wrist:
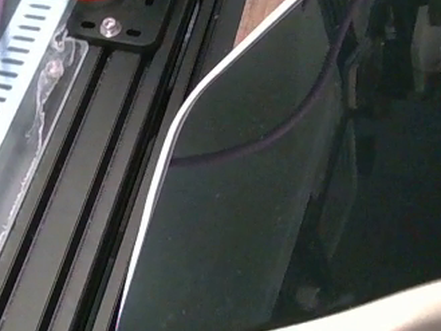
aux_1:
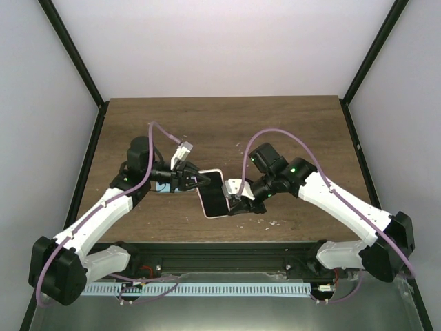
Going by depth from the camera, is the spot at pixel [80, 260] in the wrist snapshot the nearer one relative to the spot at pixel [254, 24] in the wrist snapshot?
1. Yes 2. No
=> 1
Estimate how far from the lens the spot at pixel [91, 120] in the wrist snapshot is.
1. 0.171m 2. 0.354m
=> 2
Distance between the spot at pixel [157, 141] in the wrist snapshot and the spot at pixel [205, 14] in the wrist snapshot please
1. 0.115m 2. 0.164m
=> 1
